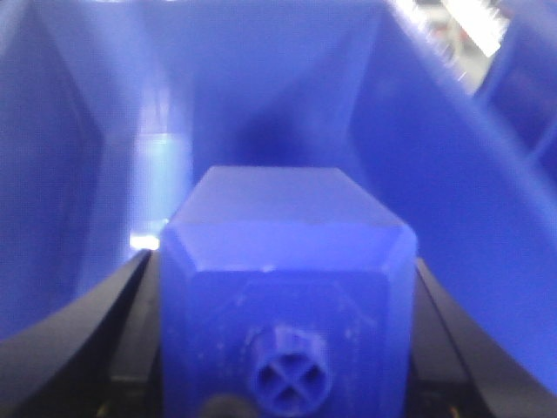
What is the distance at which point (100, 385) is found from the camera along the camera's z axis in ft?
0.24

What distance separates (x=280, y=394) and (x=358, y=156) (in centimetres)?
43.6

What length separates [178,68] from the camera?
1.406ft

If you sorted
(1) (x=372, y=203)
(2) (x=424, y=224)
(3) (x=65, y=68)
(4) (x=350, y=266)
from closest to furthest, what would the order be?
(4) (x=350, y=266) → (1) (x=372, y=203) → (2) (x=424, y=224) → (3) (x=65, y=68)

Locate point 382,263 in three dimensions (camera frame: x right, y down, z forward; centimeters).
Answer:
(1.9, 1.2, 7.2)

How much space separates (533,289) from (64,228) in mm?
367

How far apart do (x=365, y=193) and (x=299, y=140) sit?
0.40m

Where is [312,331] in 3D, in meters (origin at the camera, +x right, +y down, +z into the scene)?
(0.007, 0.024, 0.073)

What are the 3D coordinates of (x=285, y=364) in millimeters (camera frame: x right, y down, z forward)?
(3, 29, 72)

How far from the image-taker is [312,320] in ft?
0.24

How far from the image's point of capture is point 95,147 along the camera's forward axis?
0.46 m

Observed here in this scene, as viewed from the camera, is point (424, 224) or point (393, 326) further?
point (424, 224)

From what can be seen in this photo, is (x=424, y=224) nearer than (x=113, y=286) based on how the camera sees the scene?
No

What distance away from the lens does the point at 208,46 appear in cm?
41.8

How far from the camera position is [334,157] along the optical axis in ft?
1.61

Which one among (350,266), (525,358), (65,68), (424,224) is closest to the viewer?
(350,266)

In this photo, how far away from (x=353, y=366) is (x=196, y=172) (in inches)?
15.76

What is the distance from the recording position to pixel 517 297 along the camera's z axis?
257 millimetres

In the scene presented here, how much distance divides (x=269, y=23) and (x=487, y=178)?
245 mm

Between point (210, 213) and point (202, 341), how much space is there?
2.5 centimetres

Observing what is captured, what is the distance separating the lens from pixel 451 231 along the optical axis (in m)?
0.32

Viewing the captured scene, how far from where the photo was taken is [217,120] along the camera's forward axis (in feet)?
1.58

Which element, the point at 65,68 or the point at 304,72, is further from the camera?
the point at 304,72
